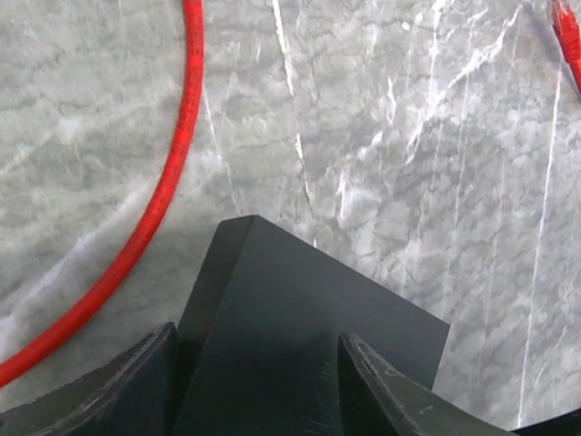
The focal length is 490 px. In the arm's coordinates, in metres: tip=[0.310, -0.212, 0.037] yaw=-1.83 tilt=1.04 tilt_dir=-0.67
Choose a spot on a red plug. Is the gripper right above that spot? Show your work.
Red plug: at (565, 21)
Going straight down, the gripper lands at: (259, 343)
Offset right in the image ≈ 0.212 m
Offset up in the image ≈ 0.177 m
Image right, in the arm's axes = (cos(yaw), sin(yaw)) = (cos(-1.83), sin(-1.83)) = (-0.256, -0.967)
Image up, in the arm's axes = (-sin(yaw), cos(yaw)) = (0.967, -0.256)
Move = offset right * image right + offset up * image up = 0.212 * (-0.256, -0.967) + 0.177 * (0.967, -0.256) = (0.117, -0.250) m
New position = tip + move = (0.310, -0.212) + (0.117, -0.250) = (0.427, -0.462) m
Distance to move = sqrt(0.117^2 + (-0.250)^2) = 0.276 m
Lined up (within 0.02 m)? 0.276 >= 0.02, so no
